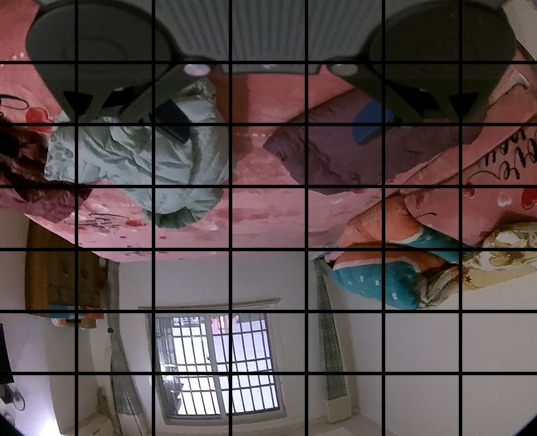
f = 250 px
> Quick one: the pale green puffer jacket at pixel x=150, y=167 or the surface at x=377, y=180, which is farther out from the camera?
the surface at x=377, y=180
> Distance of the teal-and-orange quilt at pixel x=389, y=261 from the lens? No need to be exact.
32 inches
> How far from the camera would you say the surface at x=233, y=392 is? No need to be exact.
83 inches
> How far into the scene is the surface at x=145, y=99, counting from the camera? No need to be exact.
3 inches
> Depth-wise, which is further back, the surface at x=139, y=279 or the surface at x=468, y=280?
the surface at x=139, y=279
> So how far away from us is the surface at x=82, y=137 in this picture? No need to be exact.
13 inches
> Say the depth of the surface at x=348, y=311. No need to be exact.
90 inches
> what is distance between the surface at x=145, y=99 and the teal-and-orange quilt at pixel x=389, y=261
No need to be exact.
36 inches
